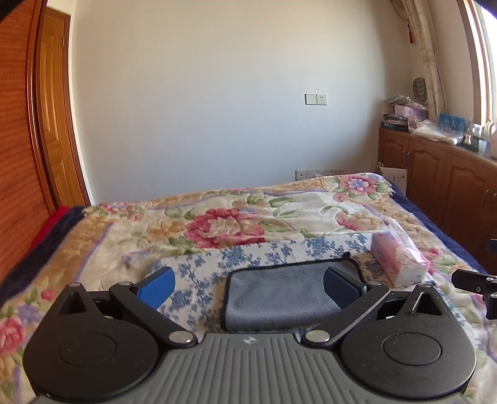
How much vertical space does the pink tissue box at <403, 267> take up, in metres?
0.065 m
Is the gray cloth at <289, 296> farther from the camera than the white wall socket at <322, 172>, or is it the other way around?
The white wall socket
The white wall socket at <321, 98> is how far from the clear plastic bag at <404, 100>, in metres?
0.660 m
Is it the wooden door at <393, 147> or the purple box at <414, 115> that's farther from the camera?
The wooden door
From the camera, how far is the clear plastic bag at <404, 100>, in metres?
1.278 m
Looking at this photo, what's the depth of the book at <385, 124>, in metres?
1.516 m
